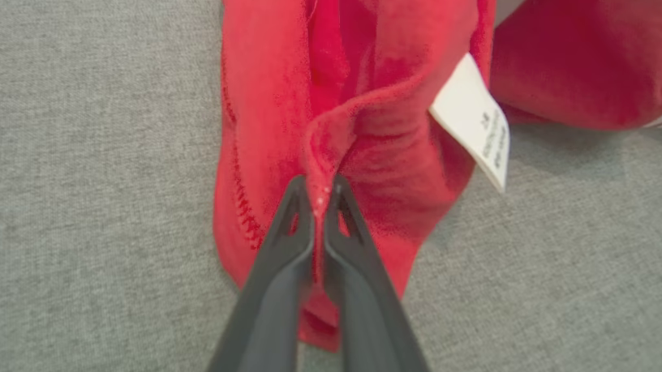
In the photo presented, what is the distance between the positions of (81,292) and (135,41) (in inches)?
3.91

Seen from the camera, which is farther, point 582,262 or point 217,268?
point 582,262

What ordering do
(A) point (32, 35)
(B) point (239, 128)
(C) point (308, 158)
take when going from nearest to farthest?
(C) point (308, 158) < (B) point (239, 128) < (A) point (32, 35)

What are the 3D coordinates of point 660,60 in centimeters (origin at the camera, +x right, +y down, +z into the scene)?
(9.9, -3.8, 12.1)

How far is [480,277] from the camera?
13.3 cm

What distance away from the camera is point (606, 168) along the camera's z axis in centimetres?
17.4

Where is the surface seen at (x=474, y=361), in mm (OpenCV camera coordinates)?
(41, 51, 120)

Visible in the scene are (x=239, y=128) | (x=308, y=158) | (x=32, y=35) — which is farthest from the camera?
(x=32, y=35)

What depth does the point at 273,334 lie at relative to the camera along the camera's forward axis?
6.4cm

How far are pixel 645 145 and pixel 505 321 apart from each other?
0.414 feet

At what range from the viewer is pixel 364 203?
110mm

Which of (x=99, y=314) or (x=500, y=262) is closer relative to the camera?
(x=99, y=314)

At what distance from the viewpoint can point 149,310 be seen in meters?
0.103

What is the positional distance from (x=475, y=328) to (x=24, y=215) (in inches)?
5.36

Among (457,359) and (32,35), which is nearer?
(457,359)

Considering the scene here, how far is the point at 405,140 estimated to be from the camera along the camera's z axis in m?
0.097

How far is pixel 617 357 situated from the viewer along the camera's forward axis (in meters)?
0.133

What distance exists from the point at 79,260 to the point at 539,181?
16.2cm

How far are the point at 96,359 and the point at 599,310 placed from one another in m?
0.154

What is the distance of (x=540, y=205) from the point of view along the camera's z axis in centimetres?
15.5

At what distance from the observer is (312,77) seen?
0.129 meters

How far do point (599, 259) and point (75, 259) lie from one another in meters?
0.172

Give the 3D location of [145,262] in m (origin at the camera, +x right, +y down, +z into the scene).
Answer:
(-0.052, 0.022, 0.109)
